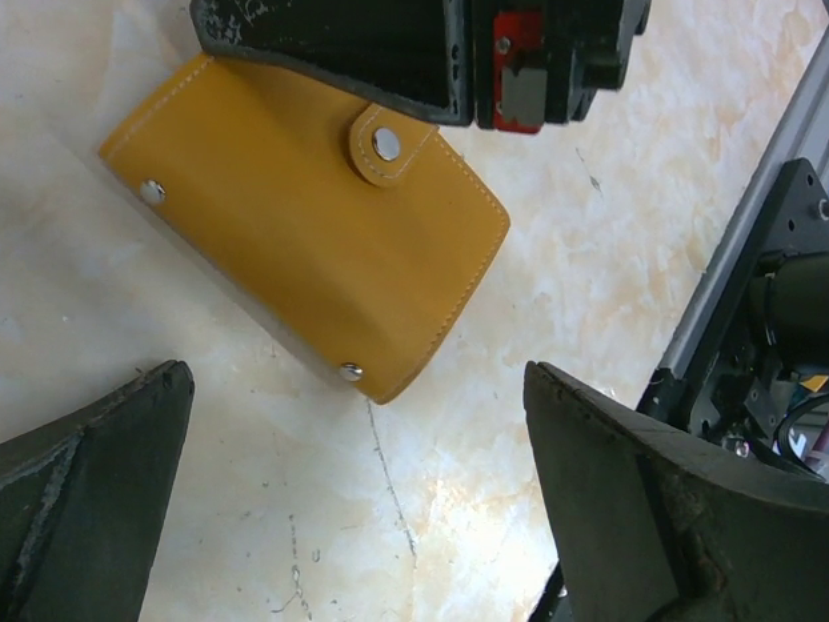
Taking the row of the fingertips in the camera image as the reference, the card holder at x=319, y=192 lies above it.
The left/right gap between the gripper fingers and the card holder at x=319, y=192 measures 10 millimeters left.
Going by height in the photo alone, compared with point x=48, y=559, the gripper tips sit higher.
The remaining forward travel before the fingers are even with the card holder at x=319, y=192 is 44 millimeters.
